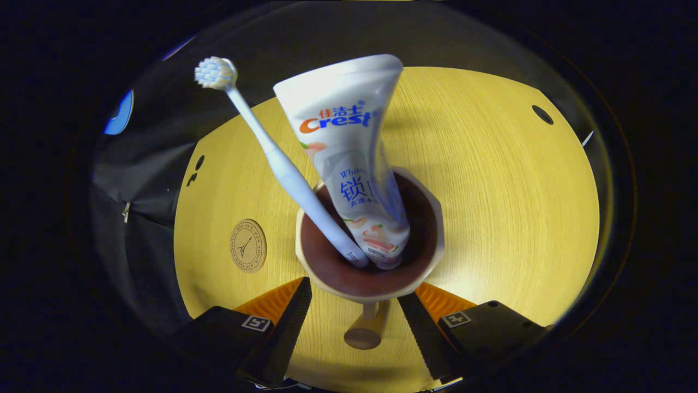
Prompt: If you stretched a string from the point at [240, 226] straight to the point at [433, 166], how long would it be?
[A] 3 inches
[B] 21 inches
[C] 6 inches
[D] 11 inches
Response: [D]

Prompt: How much distance separates the camera from the point at [244, 174]?
[A] 3 inches
[B] 1 inch
[C] 11 inches
[D] 5 inches
Response: [C]

Prompt: Quick one: how much further out is the point at [459, 189] than the point at [322, 191]?
[A] 2 inches
[B] 1 inch
Response: [A]

Prompt: Is the point at [256, 242] or is the point at [433, 166] the farther one from the camera?
[A] the point at [256, 242]
[B] the point at [433, 166]
Response: [A]

